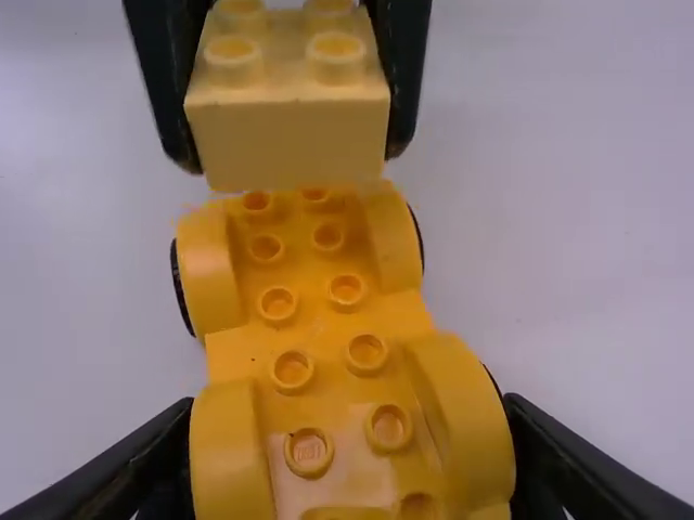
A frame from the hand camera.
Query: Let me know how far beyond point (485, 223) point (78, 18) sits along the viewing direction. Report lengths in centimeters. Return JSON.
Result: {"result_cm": 7.6}
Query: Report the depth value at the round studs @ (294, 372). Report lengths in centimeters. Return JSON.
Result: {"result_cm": 8.6}
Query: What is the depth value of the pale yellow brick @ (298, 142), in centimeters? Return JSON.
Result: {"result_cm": 7.2}
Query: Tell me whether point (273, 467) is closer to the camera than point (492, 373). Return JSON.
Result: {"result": true}
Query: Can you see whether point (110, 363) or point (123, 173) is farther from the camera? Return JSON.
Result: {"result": "point (123, 173)"}
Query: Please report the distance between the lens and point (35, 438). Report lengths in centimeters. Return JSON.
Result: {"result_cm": 10.1}
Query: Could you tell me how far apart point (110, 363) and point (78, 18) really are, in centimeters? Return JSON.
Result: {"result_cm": 20.5}
